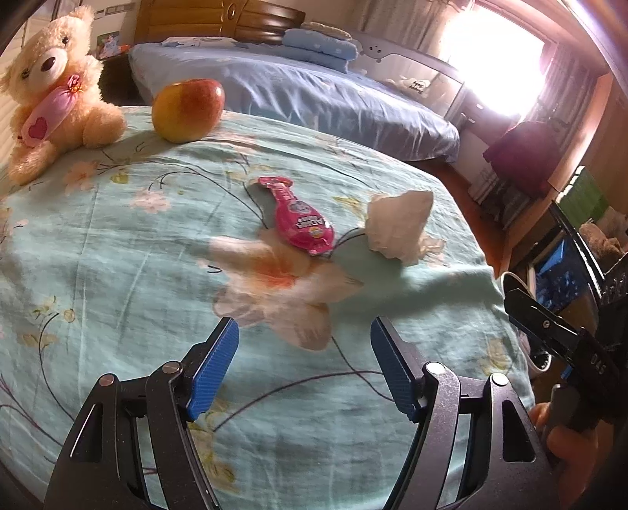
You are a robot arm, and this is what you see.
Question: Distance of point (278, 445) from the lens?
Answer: In camera coordinates, point (278, 445) has a depth of 9.9 centimetres.

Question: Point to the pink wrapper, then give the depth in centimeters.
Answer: (300, 220), 19.1 centimetres

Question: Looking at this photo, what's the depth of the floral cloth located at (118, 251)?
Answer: From where the picture was taken, the floral cloth located at (118, 251) is about 14.0 centimetres away.

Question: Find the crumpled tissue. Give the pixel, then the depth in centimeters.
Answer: (398, 226), 19.0 centimetres

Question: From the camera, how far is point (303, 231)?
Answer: From the look of it, point (303, 231) is 18.4 centimetres from the camera.

